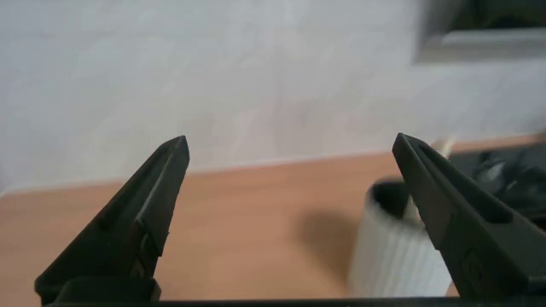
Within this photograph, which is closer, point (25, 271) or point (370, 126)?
point (25, 271)

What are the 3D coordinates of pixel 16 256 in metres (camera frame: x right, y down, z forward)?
(-0.500, 0.198, 0.535)

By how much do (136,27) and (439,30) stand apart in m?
0.839

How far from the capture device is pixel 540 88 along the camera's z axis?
1.013m

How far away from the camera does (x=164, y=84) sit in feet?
2.434

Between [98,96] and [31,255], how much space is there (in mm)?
401

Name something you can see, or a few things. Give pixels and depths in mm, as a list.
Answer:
- holder (397, 255): 372 mm

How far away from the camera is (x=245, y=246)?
1.862 feet

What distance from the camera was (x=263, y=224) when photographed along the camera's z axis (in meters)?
0.627

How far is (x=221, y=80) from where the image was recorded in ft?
2.507

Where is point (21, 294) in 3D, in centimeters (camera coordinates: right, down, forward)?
(-42.5, 23.7, 46.5)

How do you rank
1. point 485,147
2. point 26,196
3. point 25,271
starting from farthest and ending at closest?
point 485,147 > point 26,196 > point 25,271

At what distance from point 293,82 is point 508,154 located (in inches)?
32.03

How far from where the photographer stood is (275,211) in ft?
2.189

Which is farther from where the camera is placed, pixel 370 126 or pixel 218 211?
pixel 370 126

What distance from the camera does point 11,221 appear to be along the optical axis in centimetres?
62.0

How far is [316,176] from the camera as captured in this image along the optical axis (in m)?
0.814

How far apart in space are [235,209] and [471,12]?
76.7 centimetres
